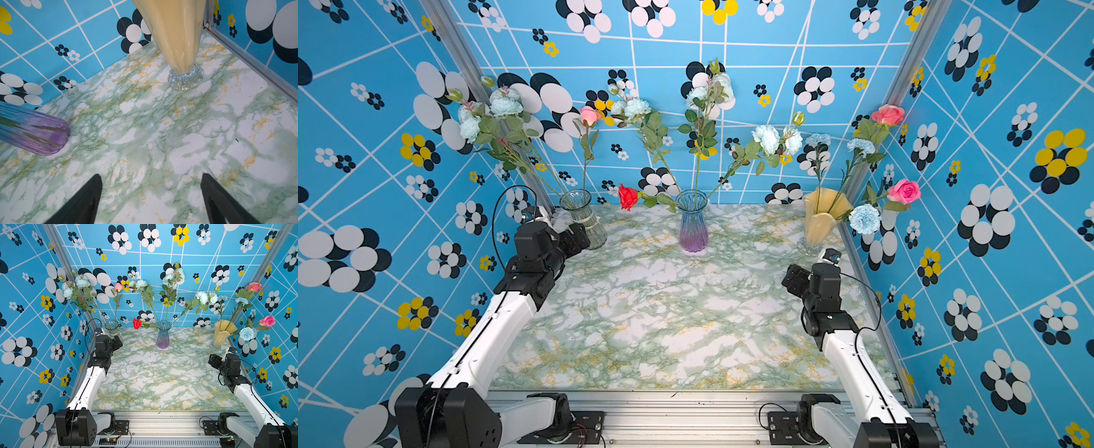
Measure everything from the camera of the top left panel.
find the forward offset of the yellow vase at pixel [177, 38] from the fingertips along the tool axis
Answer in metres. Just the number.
0.181
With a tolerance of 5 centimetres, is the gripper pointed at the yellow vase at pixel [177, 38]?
No
